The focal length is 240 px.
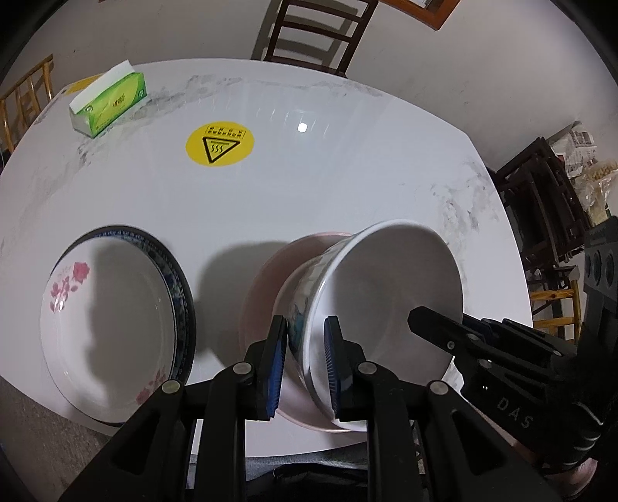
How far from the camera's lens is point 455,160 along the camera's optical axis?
1.542ft

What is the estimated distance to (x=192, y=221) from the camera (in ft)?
0.790

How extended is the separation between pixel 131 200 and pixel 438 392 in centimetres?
33.0

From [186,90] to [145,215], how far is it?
283 millimetres

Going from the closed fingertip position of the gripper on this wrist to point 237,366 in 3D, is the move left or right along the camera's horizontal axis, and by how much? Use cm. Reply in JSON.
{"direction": "left", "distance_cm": 2.6}

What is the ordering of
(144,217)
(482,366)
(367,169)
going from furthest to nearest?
(367,169), (144,217), (482,366)

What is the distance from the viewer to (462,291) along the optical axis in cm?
12.7

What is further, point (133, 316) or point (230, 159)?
point (230, 159)

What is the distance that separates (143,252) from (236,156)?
18.4cm

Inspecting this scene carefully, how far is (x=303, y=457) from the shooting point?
0.648 feet

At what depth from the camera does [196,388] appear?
68 mm

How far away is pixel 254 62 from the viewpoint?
0.400 metres

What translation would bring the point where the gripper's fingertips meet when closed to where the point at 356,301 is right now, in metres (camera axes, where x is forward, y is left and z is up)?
(0.029, -0.034, 0.008)

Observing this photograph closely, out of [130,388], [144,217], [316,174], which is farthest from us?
[316,174]

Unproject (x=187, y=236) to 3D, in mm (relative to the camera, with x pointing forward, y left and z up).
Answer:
(234, 130, 28)

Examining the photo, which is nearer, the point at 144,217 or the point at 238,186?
the point at 144,217

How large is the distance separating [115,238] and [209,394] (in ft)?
0.644

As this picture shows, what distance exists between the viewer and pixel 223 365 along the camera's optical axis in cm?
20.2

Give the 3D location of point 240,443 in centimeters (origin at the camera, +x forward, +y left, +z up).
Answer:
(4.7, 1.8, -4.7)

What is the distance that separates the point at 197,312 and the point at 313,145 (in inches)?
11.15

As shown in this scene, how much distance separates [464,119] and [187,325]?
178.9 centimetres

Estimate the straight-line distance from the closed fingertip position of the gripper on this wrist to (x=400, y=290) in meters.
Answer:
0.074

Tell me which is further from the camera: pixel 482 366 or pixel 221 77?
pixel 221 77

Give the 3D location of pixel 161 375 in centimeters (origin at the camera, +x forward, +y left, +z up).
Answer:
(15.5, 12.2, -9.4)

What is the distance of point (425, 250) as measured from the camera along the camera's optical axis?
134mm

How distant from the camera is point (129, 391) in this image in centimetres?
15.0

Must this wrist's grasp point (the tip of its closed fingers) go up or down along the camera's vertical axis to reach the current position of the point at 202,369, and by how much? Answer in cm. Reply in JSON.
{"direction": "down", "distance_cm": 6.7}
